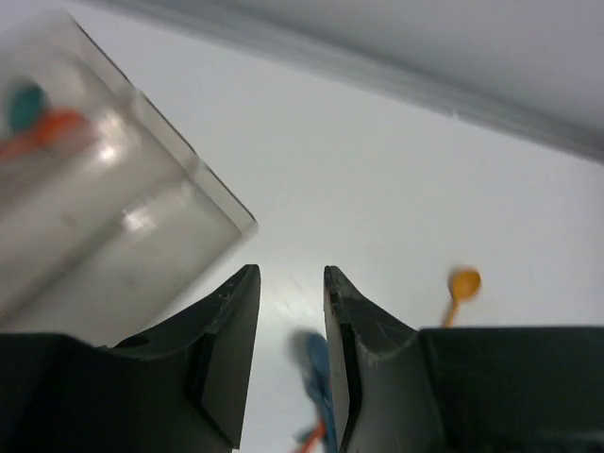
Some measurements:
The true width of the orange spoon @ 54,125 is 2.6 cm.
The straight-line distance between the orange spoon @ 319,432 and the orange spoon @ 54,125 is 39.5 cm.
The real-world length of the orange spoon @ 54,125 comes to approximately 4.5 cm.
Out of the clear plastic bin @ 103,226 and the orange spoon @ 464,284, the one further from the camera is the orange spoon.
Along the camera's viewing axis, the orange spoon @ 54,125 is 33.5 cm out.
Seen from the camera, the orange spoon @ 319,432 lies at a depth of 37.8 cm.
